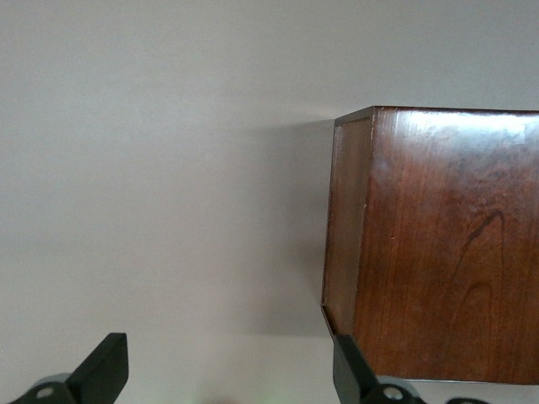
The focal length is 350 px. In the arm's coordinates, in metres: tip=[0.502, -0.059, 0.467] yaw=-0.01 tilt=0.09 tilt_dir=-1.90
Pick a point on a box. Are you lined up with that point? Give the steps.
Box: at (440, 244)
Spot straight below the gripper: (253, 211)
Error right in the picture ~ 0.229 m
Error up in the picture ~ -0.013 m
Picture right, in the arm's axes = (cos(yaw), sin(yaw)) = (cos(-0.01), sin(-0.01)) = (1.000, -0.010)
Picture up, in the arm's axes = (-sin(yaw), cos(yaw)) = (0.010, 1.000)
Move = error right * picture right + error up * picture up = 0.229 * (1.000, -0.010) + (-0.013) * (0.010, 1.000) = (0.229, -0.015) m
New position = tip + move = (0.502, -0.059) + (0.229, -0.015) = (0.731, -0.074) m
Length of the move = sqrt(0.229**2 + (-0.015)**2) = 0.229 m
Lined up (within 0.02 m)? 0.229 >= 0.02, so no
